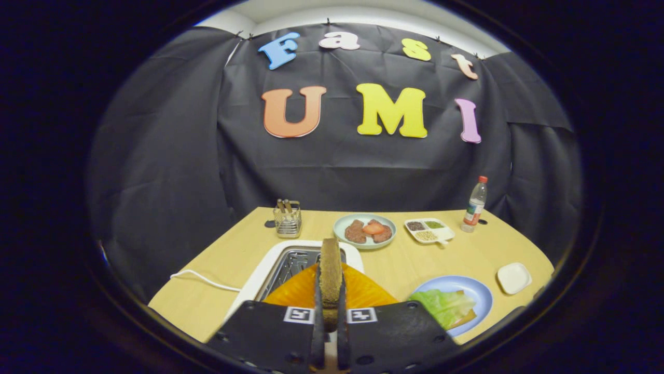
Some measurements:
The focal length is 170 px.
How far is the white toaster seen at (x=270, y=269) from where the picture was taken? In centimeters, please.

I'd say 14.8 cm.

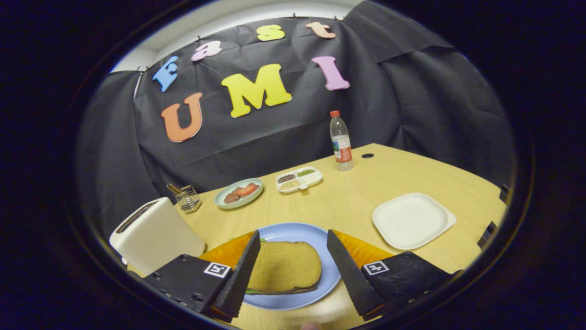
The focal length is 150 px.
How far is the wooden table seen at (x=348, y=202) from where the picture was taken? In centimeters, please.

I'd say 34.9 cm.

